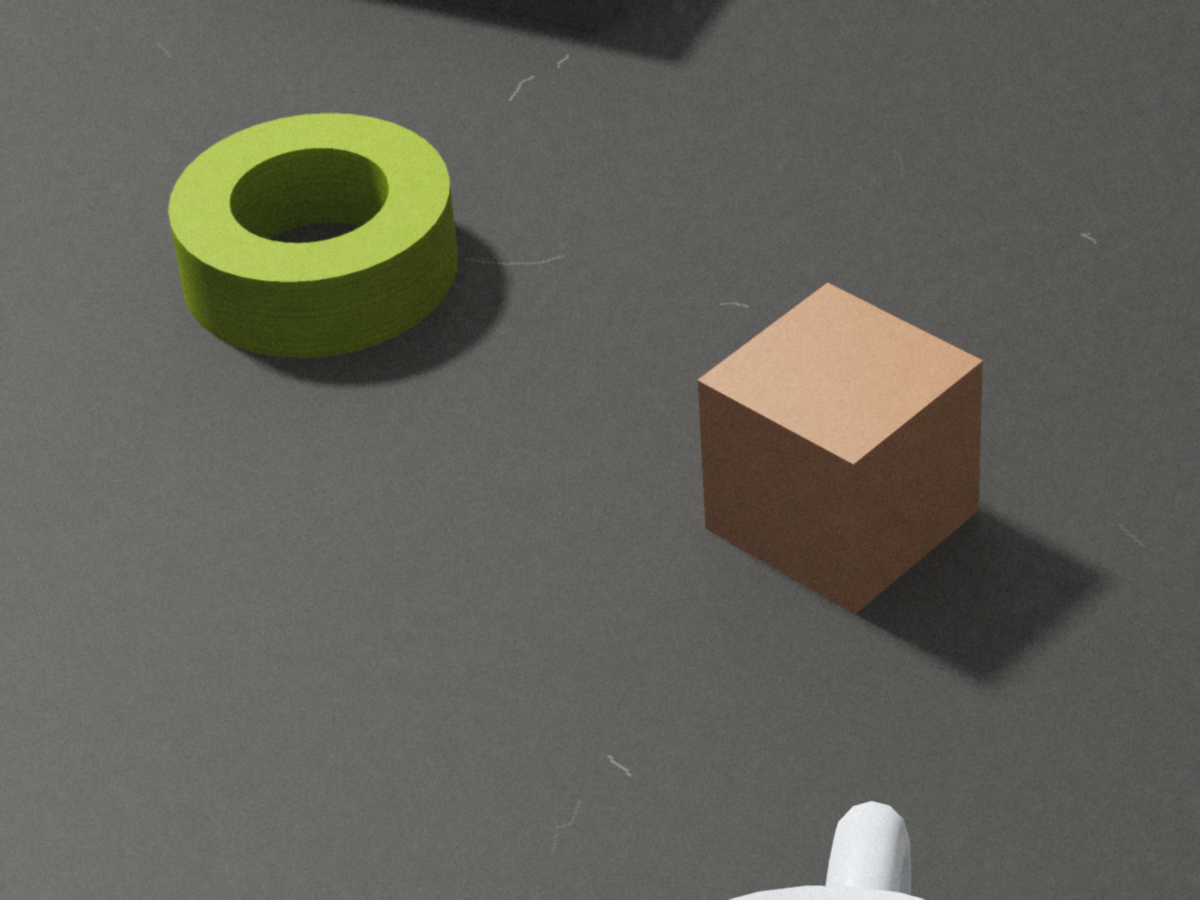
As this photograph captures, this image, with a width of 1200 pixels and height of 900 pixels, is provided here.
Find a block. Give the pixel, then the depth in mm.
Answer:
(841, 445), 538 mm

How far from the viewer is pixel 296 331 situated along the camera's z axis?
617 millimetres

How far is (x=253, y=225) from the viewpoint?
2.118 ft

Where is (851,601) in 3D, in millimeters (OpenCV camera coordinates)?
(44, 27, 556)

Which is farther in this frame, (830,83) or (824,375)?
(830,83)

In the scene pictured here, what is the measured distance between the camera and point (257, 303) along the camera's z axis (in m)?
0.615

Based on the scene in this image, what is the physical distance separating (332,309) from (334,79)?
97 mm

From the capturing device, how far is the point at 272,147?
2.111 ft

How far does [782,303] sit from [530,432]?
0.200 feet

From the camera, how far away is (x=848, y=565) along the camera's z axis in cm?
55.1

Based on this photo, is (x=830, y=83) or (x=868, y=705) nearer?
(x=868, y=705)

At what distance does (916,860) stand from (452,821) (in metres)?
0.077

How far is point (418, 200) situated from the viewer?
627 millimetres

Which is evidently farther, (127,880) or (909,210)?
(909,210)

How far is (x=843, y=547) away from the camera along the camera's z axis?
1.803 ft

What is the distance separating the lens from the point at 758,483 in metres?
0.557

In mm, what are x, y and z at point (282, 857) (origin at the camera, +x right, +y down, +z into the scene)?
(-52, 67, 523)
